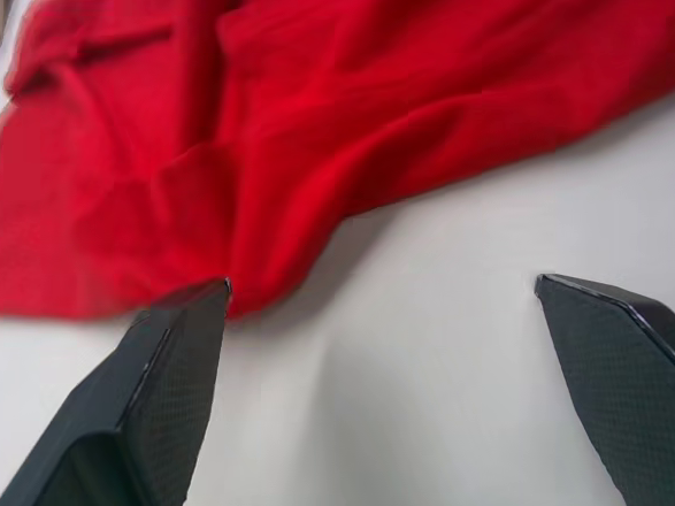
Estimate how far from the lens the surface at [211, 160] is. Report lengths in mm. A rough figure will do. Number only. 145
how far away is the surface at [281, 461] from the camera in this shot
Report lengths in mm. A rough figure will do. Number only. 120
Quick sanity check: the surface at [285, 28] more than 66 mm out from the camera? Yes.
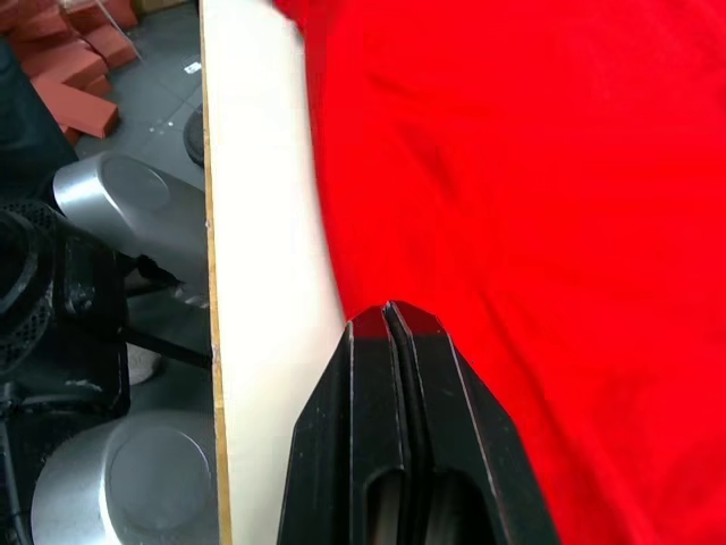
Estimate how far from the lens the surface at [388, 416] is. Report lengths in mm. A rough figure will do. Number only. 61
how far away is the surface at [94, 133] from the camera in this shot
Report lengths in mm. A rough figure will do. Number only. 1170
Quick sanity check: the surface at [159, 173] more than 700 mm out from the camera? No.
